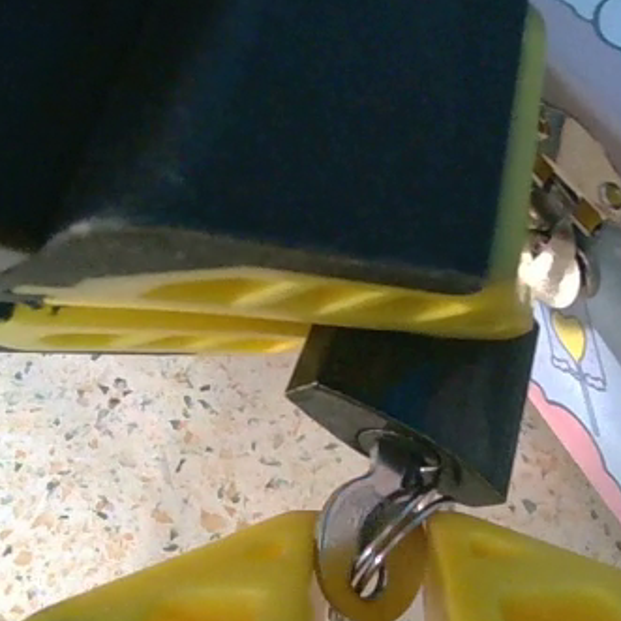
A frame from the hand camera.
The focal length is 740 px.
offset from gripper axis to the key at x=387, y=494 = Right: 0.2 cm / up: 1.0 cm.
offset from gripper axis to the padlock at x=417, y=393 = Right: 0.5 cm / up: 2.3 cm.
